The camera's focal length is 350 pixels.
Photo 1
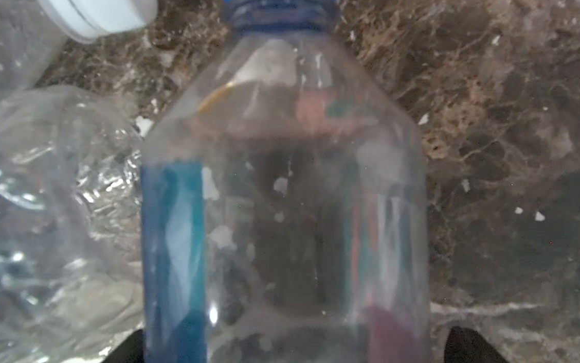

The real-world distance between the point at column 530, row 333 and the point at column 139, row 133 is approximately 16 centimeters.
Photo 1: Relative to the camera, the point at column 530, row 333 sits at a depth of 13 centimeters.
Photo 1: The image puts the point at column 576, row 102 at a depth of 12 centimeters.
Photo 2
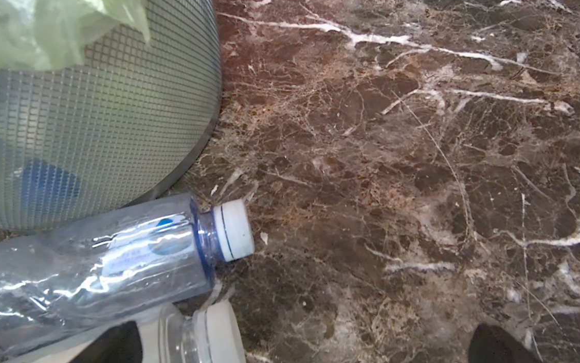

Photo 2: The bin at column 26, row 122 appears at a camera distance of 15 centimeters.
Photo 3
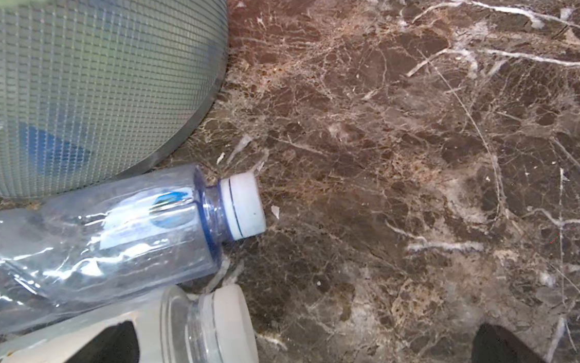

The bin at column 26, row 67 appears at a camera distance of 12 centimeters.
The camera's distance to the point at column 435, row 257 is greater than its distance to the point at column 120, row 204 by 4 centimeters.
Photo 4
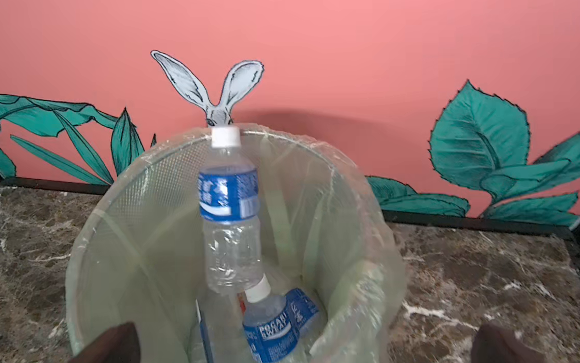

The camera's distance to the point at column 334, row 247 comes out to 41 centimeters.
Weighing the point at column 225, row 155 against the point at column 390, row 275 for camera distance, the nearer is the point at column 390, row 275.
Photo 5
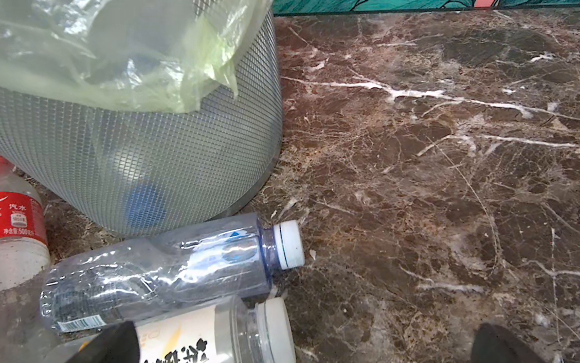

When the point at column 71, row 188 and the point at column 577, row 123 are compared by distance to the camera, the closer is the point at column 71, row 188.
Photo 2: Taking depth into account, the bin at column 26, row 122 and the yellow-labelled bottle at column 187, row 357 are 12 centimeters apart.
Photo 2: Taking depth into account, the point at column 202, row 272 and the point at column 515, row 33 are 35 centimeters apart.
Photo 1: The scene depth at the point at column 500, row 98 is 12 centimeters.
